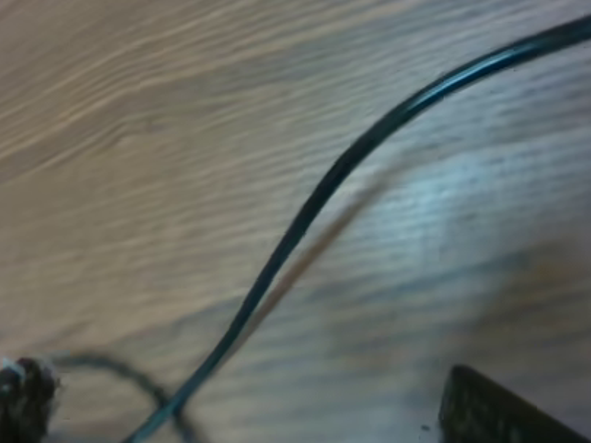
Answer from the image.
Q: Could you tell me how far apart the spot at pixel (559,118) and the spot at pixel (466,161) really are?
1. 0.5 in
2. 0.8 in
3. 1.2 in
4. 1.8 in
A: 3
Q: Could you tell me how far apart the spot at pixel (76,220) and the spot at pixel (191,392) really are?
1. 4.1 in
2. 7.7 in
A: 1
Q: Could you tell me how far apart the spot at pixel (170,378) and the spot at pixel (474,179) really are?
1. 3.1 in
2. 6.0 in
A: 2
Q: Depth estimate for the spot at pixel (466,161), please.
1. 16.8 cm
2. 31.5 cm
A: 1
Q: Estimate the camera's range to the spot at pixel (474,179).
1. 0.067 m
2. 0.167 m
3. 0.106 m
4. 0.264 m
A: 2
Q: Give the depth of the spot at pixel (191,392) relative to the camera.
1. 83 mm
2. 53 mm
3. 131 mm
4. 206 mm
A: 4
